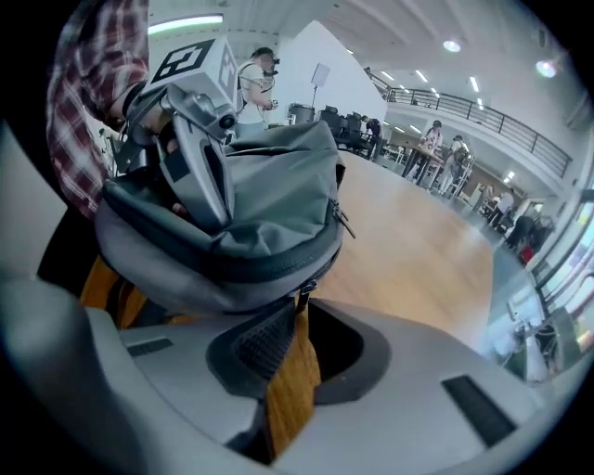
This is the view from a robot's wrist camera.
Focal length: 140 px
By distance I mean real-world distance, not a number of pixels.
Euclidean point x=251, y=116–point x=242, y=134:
0.231 m
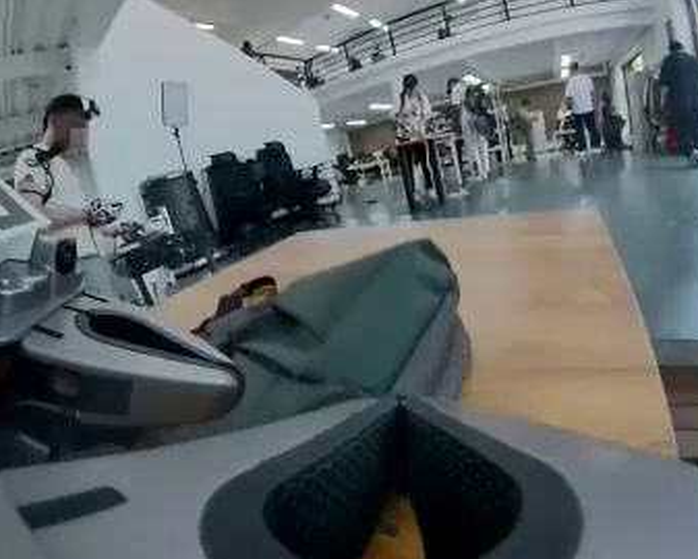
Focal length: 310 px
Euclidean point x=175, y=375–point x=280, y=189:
3.985 m
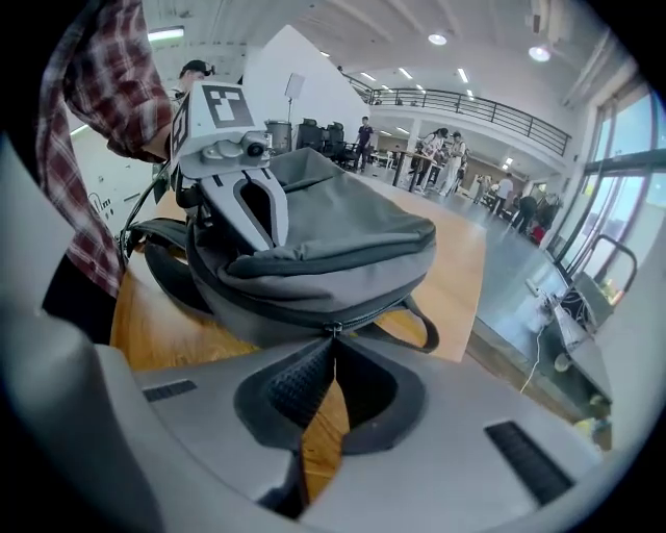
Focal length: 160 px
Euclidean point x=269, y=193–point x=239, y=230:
0.061 m
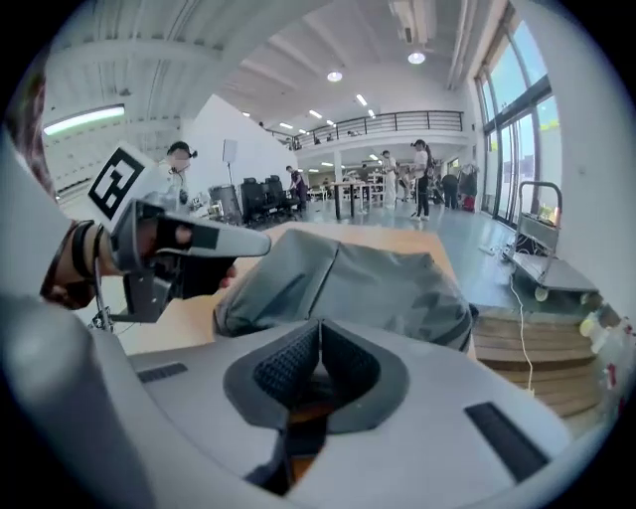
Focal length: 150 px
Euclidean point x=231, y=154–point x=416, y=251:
3.287 m
